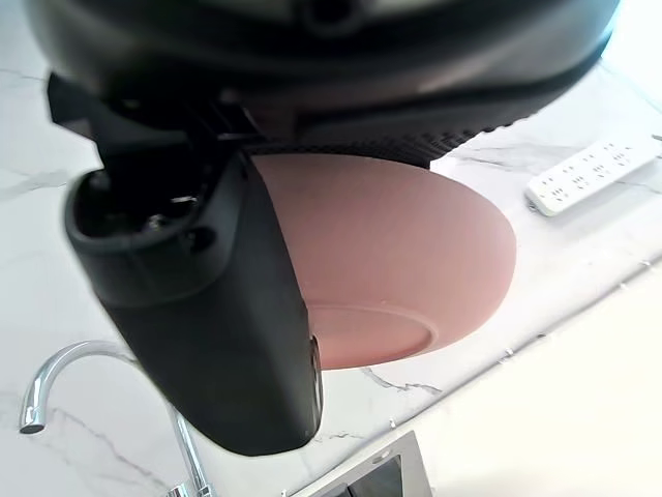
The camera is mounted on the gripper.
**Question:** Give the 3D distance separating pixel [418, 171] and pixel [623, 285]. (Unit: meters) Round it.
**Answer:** Approximately 0.57 m.

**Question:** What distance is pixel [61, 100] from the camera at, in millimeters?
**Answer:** Approximately 52 mm.

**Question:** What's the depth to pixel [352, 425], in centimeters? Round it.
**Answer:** Approximately 49 cm.

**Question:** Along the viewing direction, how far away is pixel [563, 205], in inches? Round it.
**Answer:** Approximately 20 in.

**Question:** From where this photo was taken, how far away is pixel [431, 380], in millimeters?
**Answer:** Approximately 489 mm.

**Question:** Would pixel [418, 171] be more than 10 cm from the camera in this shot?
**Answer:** No.

